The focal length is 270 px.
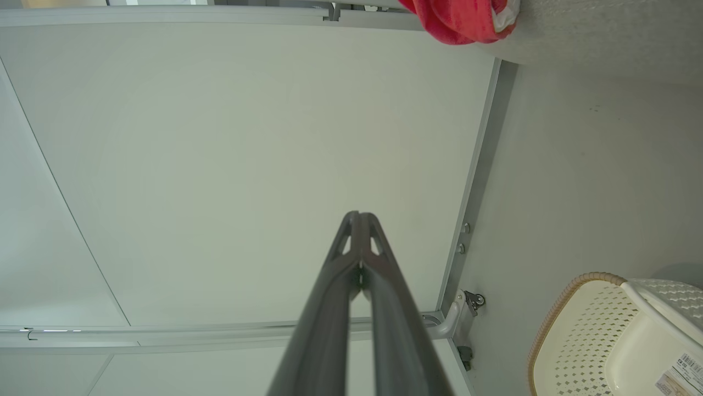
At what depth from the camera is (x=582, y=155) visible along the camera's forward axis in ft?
1.47

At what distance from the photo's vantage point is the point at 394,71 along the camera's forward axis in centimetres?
54.9

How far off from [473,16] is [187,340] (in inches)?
41.28

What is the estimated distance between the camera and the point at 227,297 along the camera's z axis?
0.76 meters

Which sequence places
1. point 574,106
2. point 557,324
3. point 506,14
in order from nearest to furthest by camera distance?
1. point 506,14
2. point 557,324
3. point 574,106

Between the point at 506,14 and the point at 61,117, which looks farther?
the point at 61,117

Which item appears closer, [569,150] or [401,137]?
[569,150]

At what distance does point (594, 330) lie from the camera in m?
0.39

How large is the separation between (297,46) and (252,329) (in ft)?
2.61

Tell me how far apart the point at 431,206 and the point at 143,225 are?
2.379ft

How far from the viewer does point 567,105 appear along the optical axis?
0.47m

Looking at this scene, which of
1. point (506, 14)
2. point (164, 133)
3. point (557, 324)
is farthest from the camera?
point (164, 133)

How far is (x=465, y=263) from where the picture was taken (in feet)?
2.62

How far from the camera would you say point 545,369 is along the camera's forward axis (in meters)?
0.42

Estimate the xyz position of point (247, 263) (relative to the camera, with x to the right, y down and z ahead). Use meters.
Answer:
(-0.277, 0.176, 0.709)

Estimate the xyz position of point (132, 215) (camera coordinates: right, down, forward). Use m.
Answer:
(-0.534, 0.044, 0.636)

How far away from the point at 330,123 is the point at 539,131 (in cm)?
42.2

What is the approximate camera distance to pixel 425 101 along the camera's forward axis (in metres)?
0.58

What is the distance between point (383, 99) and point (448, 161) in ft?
0.72

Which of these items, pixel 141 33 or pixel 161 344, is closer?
pixel 141 33

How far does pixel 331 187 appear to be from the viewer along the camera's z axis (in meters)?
0.63

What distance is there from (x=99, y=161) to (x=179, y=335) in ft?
1.87

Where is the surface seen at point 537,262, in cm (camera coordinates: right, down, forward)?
(38.2, 13.3, 54.8)
